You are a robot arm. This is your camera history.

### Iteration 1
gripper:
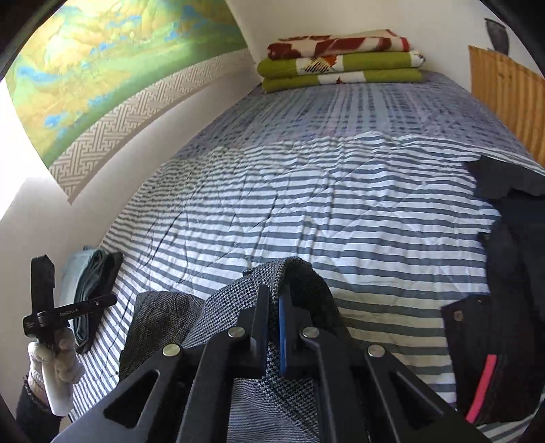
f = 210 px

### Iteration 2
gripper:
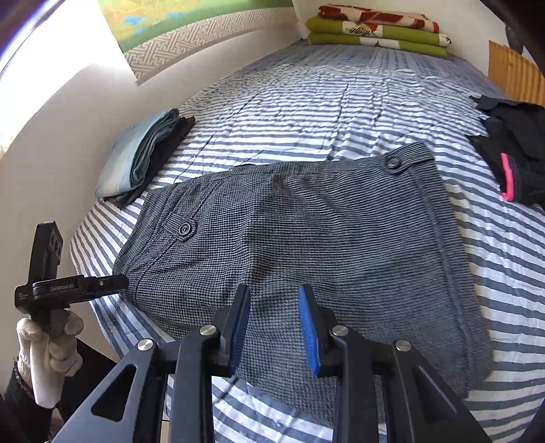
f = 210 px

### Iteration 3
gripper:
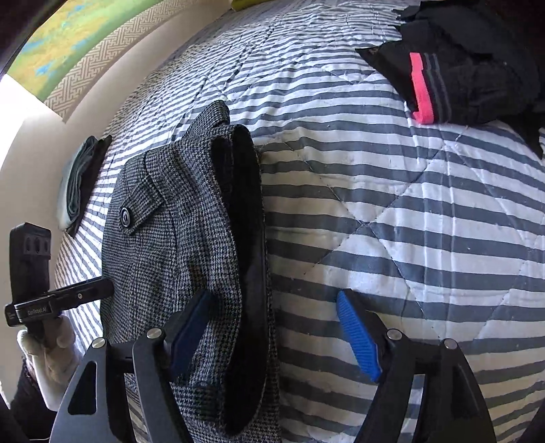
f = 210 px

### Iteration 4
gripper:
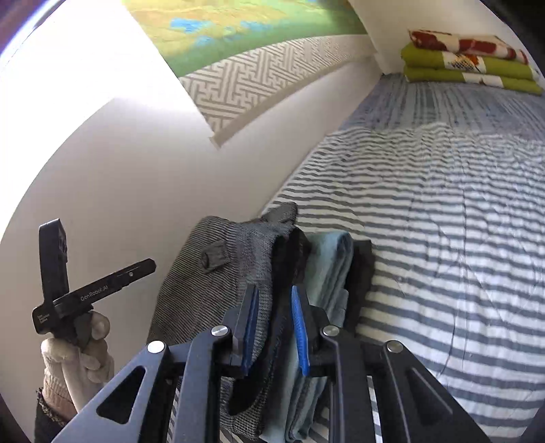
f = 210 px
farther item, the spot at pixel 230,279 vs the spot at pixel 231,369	the spot at pixel 230,279
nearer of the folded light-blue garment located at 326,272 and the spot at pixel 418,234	the folded light-blue garment located at 326,272
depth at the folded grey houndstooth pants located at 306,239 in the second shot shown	0.208 m
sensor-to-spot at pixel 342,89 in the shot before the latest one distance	0.154 m
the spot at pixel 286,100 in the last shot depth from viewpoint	0.472 m
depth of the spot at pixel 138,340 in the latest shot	0.314 m
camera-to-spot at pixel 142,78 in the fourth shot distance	0.237 m
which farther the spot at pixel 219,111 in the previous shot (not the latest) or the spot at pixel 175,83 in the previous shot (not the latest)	the spot at pixel 175,83 in the previous shot (not the latest)
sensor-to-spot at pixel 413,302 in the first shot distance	0.184 m
